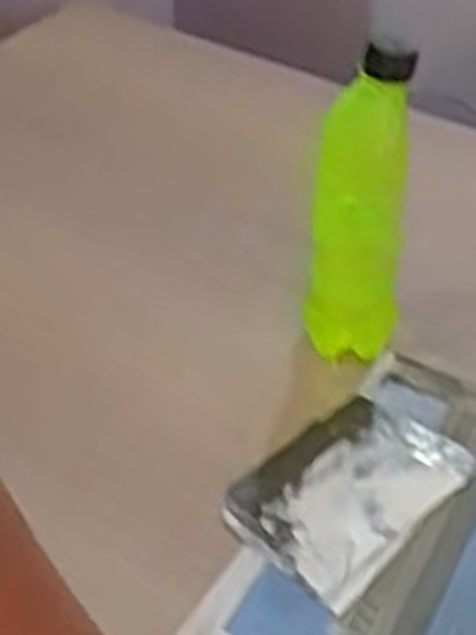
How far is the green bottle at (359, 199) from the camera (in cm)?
71.0
